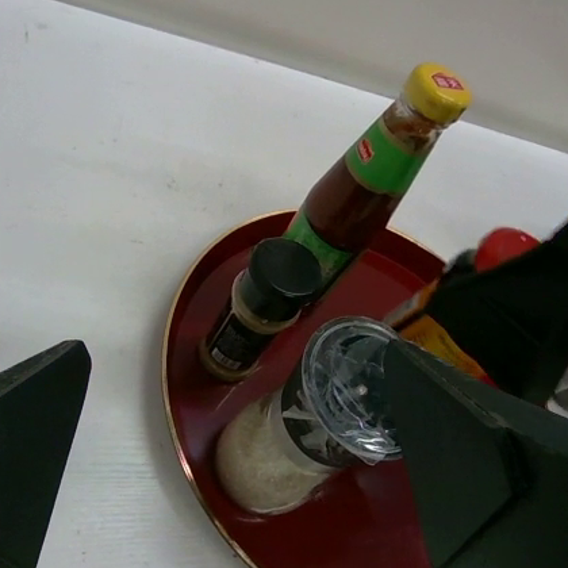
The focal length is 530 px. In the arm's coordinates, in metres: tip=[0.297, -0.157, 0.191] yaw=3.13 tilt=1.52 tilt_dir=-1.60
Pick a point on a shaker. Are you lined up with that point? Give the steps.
Shaker: pixel (322, 417)
Going straight down, the gripper lands at: (118, 508)
Error right in the image ≈ 0.053 m
Error up in the image ≈ 0.007 m
Image right, in the arm's axes = (cos(yaw), sin(yaw)) = (cos(3.13), sin(3.13)) = (-1.000, 0.012)
Image up, in the arm's axes = (-sin(yaw), cos(yaw)) = (-0.012, -1.000)
Move = error right × image right + error up × image up = 0.053 × (-1.000, 0.012) + 0.007 × (-0.012, -1.000) = (-0.053, -0.006) m
Target = tip + move = (0.297, -0.157) + (-0.053, -0.006) = (0.244, -0.163) m
Distance to move = √((-0.053)² + (-0.006)²) = 0.053 m
Lined up (within 0.02 m)? 0.053 ≥ 0.02, so no
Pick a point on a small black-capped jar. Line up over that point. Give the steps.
Small black-capped jar: pixel (258, 303)
Going straight down, the gripper lands at: (118, 508)
Error right in the image ≈ 0.042 m
Error up in the image ≈ 0.082 m
Image right, in the arm's axes = (cos(yaw), sin(yaw)) = (cos(3.13), sin(3.13)) = (-1.000, 0.012)
Image up, in the arm's axes = (-sin(yaw), cos(yaw)) = (-0.012, -1.000)
Move = error right × image right + error up × image up = 0.042 × (-1.000, 0.012) + 0.082 × (-0.012, -1.000) = (-0.043, -0.081) m
Target = tip + move = (0.297, -0.157) + (-0.043, -0.081) = (0.254, -0.238) m
Distance to move = √((-0.043)² + (-0.081)²) = 0.092 m
Already lined up (within 0.02 m)? 0.092 ≥ 0.02, so no
